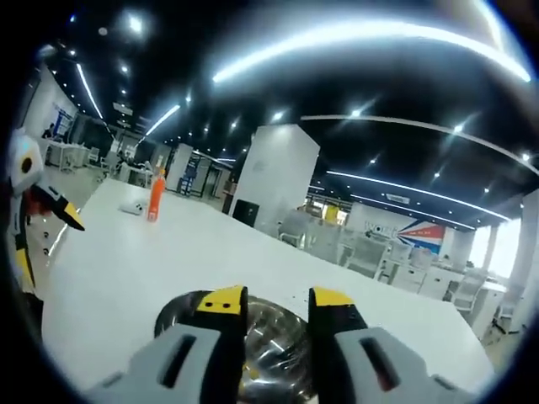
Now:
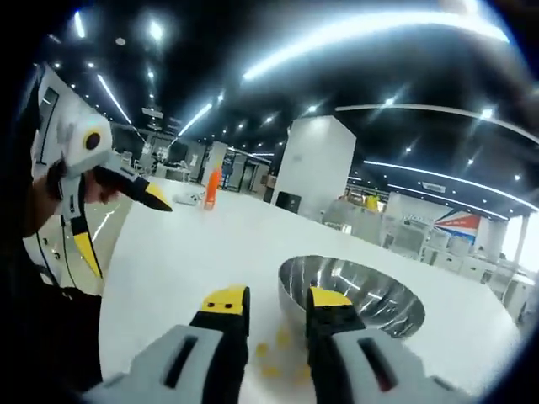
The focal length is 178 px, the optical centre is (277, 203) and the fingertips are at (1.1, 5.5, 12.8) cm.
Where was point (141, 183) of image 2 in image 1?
[62, 202]
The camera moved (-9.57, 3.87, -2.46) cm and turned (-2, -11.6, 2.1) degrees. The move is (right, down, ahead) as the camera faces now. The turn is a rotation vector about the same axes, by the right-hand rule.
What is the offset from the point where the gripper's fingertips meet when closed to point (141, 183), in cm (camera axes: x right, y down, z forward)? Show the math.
Same point in image 1: (62, 202)
Lens distortion: too large to triangulate
Estimated depth ≈ 19.1 cm
Right of the camera ≈ -18.6 cm
Down from the camera ≈ -2.7 cm
From the fingertips = (right, down, depth) − fingertips = (-18.6, -2.7, 19.1) − (1.1, 5.5, 12.8) = (-19.7, -8.2, 6.3) cm
Would closing now pinch that exact spot? no
